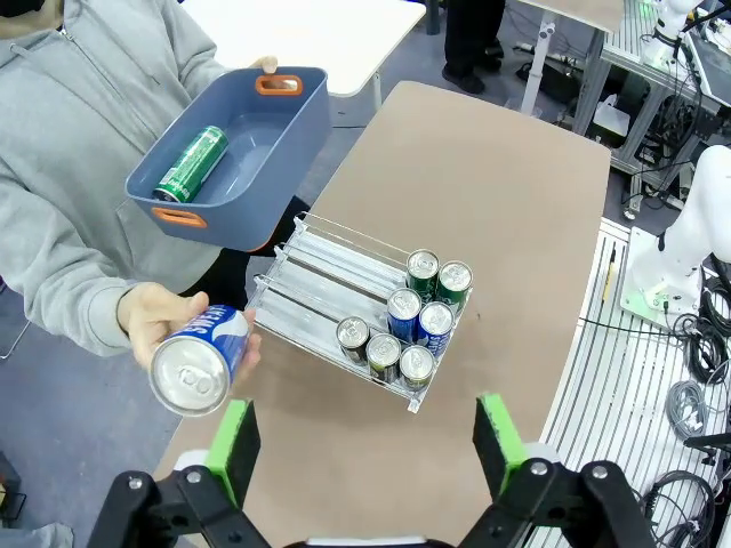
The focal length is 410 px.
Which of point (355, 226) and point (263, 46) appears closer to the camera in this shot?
point (355, 226)

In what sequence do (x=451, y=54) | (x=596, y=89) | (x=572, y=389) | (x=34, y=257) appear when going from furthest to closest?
(x=451, y=54) → (x=596, y=89) → (x=572, y=389) → (x=34, y=257)

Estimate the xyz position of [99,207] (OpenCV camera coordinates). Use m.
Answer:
(-0.420, -0.112, 0.548)

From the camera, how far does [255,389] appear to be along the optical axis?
71.2 centimetres

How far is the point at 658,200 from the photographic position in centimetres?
185.1

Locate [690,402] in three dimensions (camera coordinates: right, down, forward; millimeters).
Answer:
(765, 294, 720)

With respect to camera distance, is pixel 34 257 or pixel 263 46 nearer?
pixel 34 257

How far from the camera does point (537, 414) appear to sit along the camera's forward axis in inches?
25.66

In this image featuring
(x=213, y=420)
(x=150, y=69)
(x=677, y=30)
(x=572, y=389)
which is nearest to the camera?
(x=150, y=69)

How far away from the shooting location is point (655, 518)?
0.625 meters

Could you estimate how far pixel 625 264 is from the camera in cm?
90.6

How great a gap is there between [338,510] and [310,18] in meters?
1.464

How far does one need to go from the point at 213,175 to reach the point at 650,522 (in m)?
1.076

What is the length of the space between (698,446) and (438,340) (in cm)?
63.5

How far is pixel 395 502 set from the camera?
61.1cm

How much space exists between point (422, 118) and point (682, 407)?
3.112 feet

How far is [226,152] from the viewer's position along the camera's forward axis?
0.612 m

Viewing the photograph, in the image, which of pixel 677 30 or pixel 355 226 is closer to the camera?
pixel 355 226

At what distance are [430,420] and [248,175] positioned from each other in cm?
50.1

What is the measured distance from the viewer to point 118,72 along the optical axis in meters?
0.505

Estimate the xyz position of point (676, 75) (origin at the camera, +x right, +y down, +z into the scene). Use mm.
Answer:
(1283, -834, 1193)

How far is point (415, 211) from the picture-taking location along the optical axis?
84.7cm

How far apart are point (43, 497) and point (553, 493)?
234.2 centimetres
